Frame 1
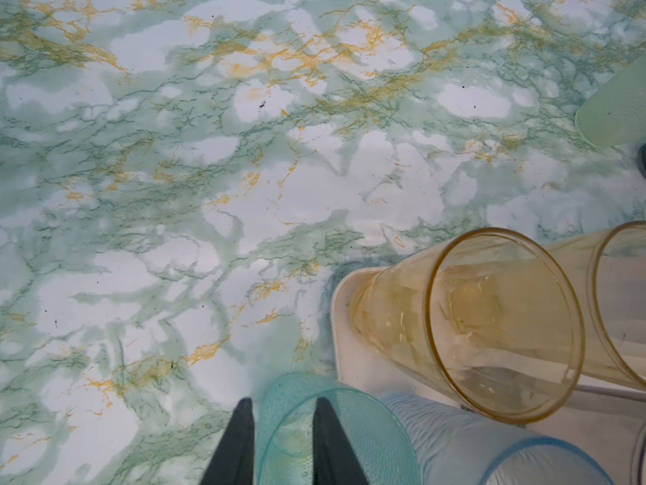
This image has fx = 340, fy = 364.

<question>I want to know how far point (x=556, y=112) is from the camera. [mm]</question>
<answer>419 mm.</answer>
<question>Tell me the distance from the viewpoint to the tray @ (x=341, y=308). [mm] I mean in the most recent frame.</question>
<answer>304 mm, roughly.</answer>
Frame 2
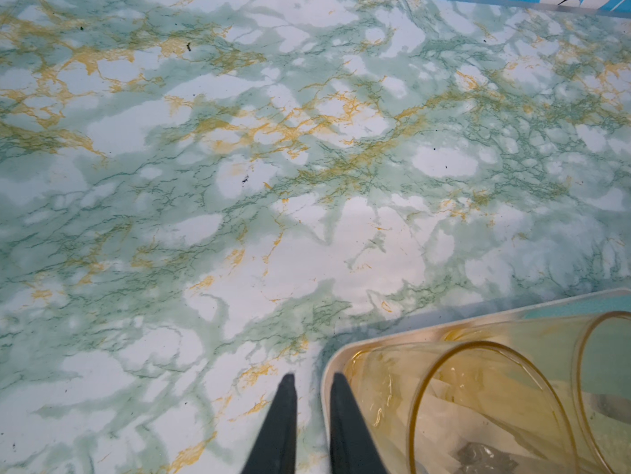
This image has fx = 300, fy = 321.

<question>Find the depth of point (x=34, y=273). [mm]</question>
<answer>It's roughly 237 mm from the lens.</answer>
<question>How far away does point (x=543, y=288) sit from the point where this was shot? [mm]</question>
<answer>The camera is 342 mm from point (x=543, y=288).</answer>
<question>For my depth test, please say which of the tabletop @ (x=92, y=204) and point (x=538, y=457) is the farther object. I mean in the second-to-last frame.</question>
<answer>The tabletop @ (x=92, y=204) is farther.</answer>
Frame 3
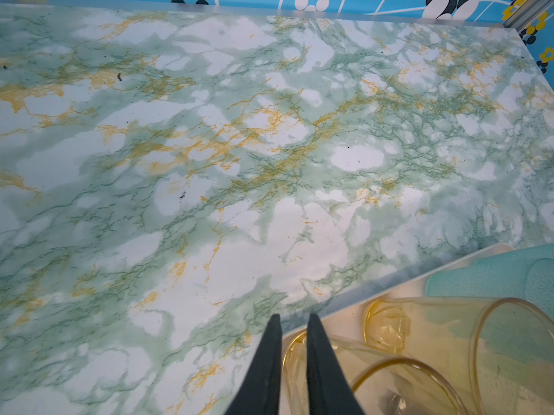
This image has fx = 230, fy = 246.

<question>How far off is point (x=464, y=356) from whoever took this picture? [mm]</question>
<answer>Estimated at 135 mm.</answer>
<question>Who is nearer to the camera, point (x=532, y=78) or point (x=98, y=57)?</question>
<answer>It looks like point (x=98, y=57) is nearer.</answer>
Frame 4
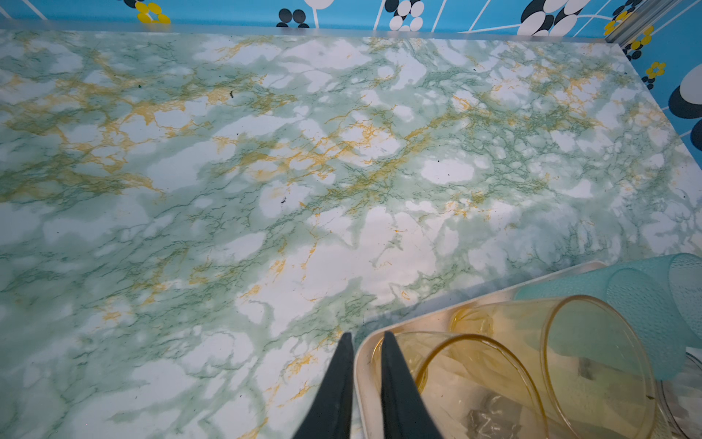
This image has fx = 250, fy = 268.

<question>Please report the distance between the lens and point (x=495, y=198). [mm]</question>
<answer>363 mm.</answer>
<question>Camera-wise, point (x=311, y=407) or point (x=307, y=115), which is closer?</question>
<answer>Point (x=311, y=407), I think.</answer>
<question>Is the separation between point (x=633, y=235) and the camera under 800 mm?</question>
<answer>yes</answer>
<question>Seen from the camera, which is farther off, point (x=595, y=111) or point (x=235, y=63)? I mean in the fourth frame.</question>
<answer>It would be point (x=595, y=111).</answer>
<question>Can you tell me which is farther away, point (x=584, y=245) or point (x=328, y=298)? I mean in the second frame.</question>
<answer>Probably point (x=584, y=245).</answer>
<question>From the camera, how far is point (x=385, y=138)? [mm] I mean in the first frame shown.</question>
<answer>About 352 mm.</answer>
